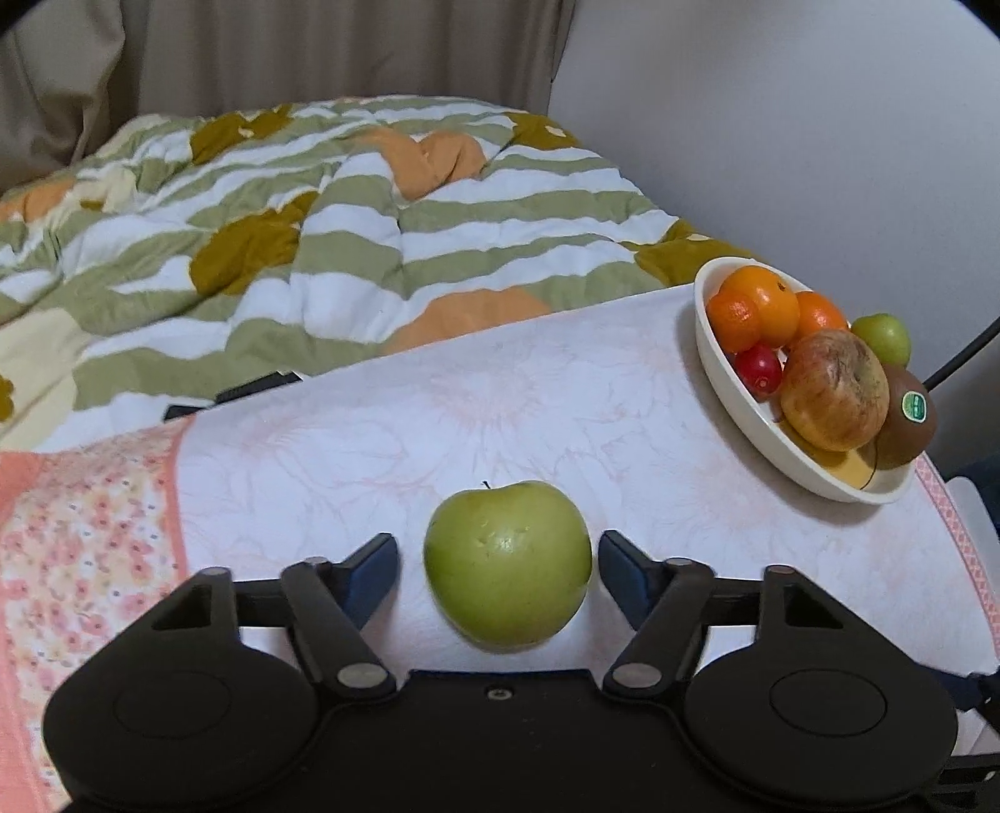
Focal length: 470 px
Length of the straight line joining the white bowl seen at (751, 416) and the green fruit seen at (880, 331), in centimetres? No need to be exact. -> That's roughly 16 centimetres.
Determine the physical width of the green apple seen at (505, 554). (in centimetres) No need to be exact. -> The green apple seen at (505, 554): about 5 centimetres.
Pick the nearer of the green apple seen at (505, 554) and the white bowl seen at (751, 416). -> The green apple is closest.
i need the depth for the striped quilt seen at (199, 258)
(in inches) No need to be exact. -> It's about 18 inches away.
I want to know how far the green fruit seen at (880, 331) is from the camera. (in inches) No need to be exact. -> It's roughly 9 inches from the lens.
